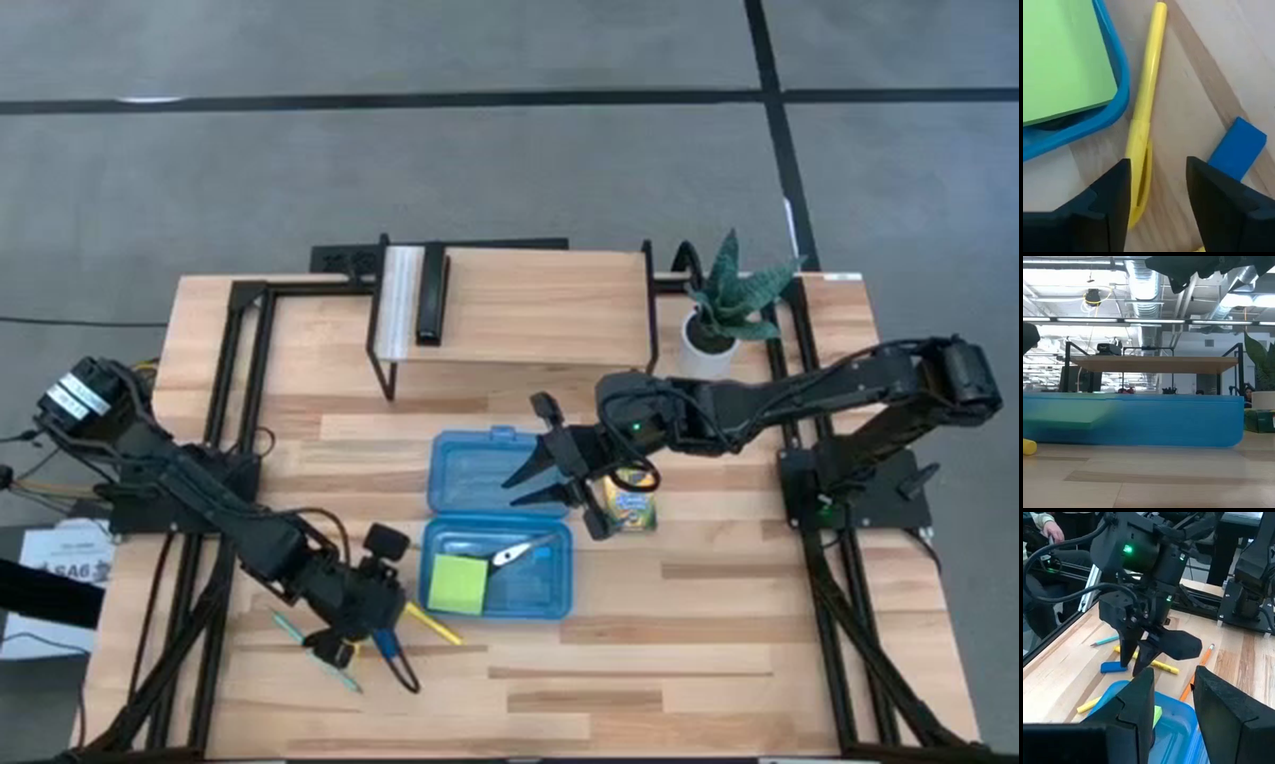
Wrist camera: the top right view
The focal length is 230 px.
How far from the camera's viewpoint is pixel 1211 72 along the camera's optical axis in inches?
5.51

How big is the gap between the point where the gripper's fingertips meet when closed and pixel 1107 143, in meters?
0.041

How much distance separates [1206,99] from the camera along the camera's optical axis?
0.452ft

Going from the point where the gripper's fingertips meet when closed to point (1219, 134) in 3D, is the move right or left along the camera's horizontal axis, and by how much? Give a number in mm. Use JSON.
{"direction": "right", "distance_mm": 36}

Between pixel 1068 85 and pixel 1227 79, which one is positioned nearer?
pixel 1068 85

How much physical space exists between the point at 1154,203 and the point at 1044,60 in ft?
0.326

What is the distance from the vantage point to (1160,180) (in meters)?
0.132

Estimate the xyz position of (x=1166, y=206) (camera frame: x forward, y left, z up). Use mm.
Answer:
(130, -10, -46)

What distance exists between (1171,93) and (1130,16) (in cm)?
5.9

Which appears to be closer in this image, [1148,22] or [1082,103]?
[1082,103]

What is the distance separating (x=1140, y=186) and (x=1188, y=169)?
0.039 meters

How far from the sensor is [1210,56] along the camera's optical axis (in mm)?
141

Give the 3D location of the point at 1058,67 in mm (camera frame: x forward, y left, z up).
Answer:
(117, 47, 31)

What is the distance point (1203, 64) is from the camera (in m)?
0.141

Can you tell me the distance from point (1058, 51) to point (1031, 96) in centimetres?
2.8

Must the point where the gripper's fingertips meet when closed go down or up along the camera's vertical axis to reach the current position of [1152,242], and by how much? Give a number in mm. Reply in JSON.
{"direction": "down", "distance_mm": 46}

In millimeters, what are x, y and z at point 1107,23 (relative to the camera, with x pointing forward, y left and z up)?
(126, 24, 57)

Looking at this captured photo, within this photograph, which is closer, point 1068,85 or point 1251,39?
point 1068,85

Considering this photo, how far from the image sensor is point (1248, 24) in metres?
0.143

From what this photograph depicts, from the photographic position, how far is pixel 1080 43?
12.1cm

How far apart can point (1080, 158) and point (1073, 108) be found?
1.41 inches

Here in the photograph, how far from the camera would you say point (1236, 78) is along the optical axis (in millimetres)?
139

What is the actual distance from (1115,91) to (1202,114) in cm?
5.3

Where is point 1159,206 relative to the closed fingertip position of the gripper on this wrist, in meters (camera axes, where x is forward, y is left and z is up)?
(0.020, -0.002, -0.026)

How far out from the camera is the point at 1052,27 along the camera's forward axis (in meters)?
0.121
